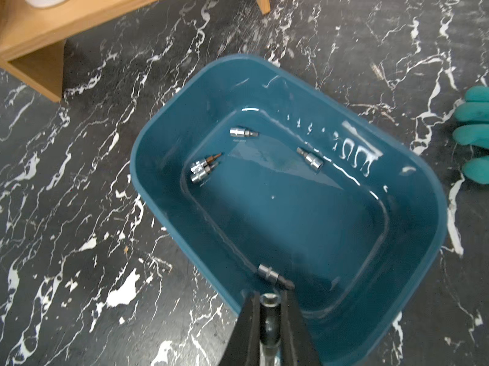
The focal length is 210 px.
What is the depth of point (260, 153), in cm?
24.2
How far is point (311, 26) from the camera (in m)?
0.30
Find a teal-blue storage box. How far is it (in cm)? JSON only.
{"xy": [163, 133], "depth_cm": 21.1}
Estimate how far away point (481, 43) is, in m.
0.25
